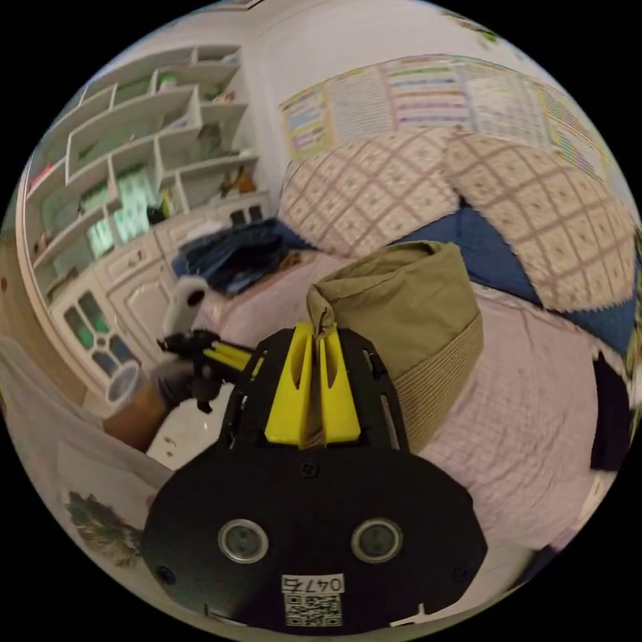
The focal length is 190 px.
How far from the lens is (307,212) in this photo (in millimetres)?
956

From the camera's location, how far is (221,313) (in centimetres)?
72.9

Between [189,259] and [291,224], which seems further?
[291,224]

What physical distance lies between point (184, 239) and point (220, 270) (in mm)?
848

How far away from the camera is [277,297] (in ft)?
2.314

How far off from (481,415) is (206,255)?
0.987m

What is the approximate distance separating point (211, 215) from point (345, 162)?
1103 mm

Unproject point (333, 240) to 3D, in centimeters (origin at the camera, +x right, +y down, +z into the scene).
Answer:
(5.6, -43.2, 89.9)

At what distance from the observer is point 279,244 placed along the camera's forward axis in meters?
0.866

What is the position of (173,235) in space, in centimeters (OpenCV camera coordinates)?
(-110.9, -66.7, 104.7)

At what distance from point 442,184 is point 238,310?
38.00 inches

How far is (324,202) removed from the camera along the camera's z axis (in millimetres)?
877

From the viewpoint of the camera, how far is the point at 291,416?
6.5 centimetres

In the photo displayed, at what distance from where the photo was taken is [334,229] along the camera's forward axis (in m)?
0.872

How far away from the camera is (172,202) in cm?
102.3

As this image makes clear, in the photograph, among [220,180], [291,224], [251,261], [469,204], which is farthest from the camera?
[220,180]

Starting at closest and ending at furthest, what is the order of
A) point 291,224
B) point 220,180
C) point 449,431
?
point 449,431
point 291,224
point 220,180

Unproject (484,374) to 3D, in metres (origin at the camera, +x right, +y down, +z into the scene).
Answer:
(0.362, 0.110, 0.318)

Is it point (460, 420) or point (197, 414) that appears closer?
point (460, 420)

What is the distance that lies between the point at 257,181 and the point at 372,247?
1.512 meters

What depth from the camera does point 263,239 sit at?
776 mm

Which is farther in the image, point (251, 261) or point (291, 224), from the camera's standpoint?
point (291, 224)

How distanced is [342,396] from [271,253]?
0.911m
